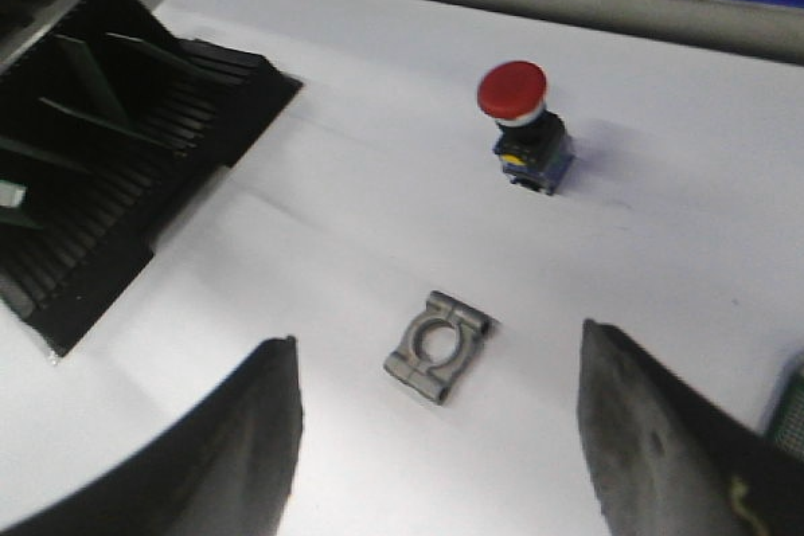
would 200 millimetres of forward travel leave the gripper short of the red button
yes

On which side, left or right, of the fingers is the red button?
right

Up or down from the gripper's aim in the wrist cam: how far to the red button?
4 millimetres up

